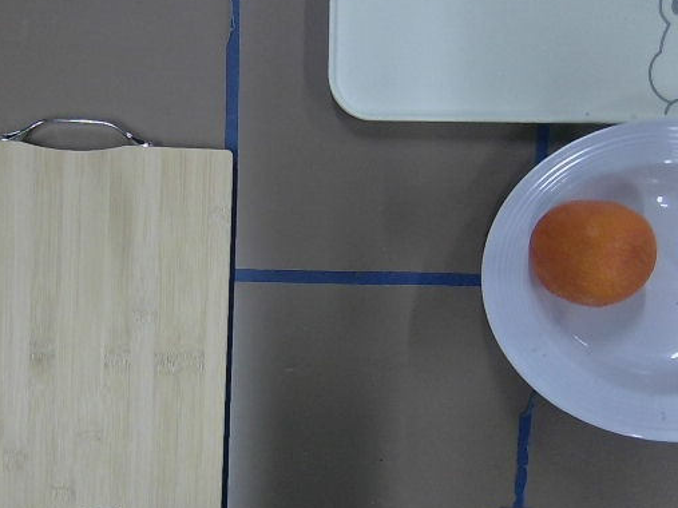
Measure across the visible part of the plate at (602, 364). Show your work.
Actual size ~ 20.8 cm
Opposite edges: (579, 139), (579, 417)
Size in the image = 417 - 139 = 278 px
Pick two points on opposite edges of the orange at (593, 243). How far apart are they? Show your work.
Actual size ~ 7.5 cm
Opposite edges: (593, 201), (593, 305)
Size in the image = 305 - 201 = 104 px
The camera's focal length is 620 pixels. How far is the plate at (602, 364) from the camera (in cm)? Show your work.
Distance from the camera = focal length * actual size / size in the image = 620 * 20.8 / 278 = 46.4 cm
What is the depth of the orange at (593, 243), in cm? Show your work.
Distance from the camera = focal length * actual size / size in the image = 620 * 7.5 / 104 = 44.7 cm
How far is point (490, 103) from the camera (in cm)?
47.4
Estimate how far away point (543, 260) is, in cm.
45.3
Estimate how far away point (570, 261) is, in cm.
43.8
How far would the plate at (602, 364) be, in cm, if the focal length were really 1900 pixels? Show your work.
Distance from the camera = focal length * actual size / size in the image = 1900 * 20.8 / 278 = 142.2 cm
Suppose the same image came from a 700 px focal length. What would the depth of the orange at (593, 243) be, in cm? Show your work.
Distance from the camera = focal length * actual size / size in the image = 700 * 7.5 / 104 = 50.5 cm
